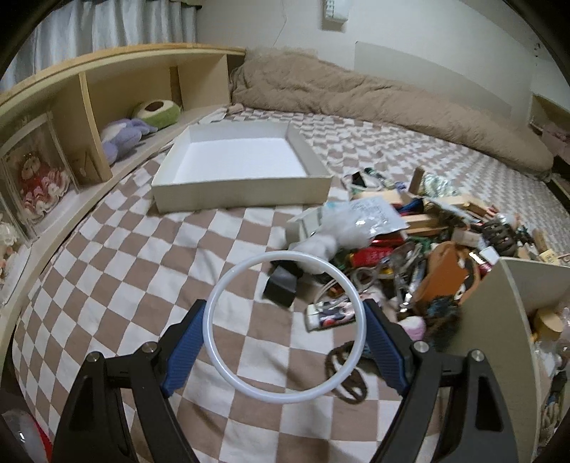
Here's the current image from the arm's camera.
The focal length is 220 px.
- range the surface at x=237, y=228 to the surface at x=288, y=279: 11.1 cm
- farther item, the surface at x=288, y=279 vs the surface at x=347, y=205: the surface at x=347, y=205
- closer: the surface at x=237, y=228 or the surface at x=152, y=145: the surface at x=237, y=228
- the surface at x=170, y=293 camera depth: 19.8 cm
